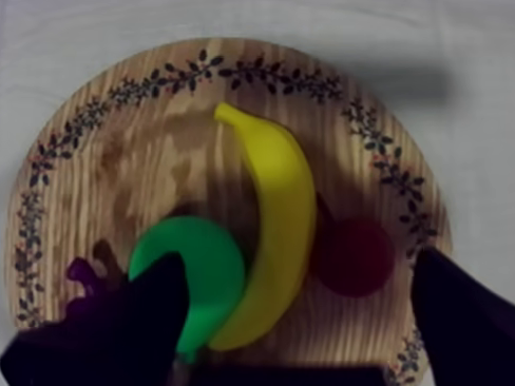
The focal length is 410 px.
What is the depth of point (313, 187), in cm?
23.7
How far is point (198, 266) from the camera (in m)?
0.203
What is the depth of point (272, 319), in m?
0.229
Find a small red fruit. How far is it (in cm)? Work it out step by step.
Position in the image: (351, 256)
Edge pixels: (330, 290), (379, 225)
Size in pixels = √((379 - 330)² + (290 - 225)²) = 81 px
True size ≈ 4.8 cm
Depth = focal length × true size / size in pixels = 410 × 4.8 / 81 = 24.3 cm
